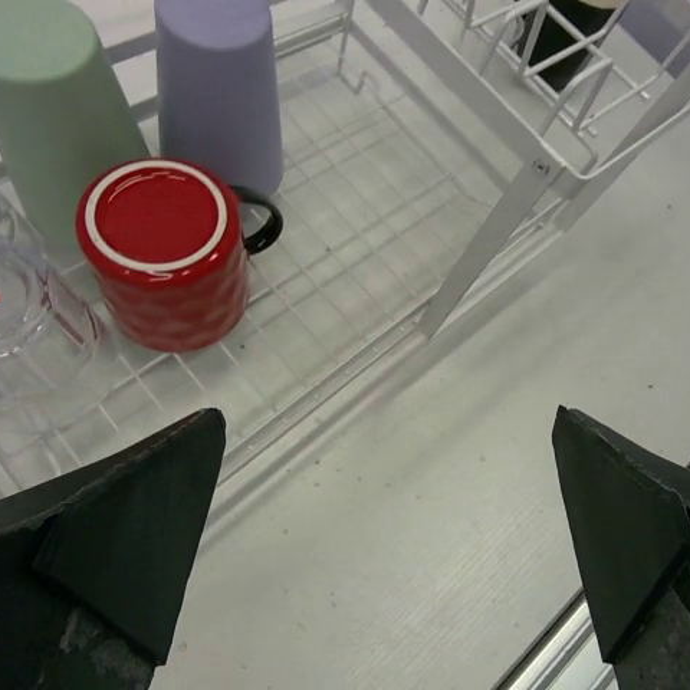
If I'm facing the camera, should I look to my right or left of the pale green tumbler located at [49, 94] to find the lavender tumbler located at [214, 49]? left
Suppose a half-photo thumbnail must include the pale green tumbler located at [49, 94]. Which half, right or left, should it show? left
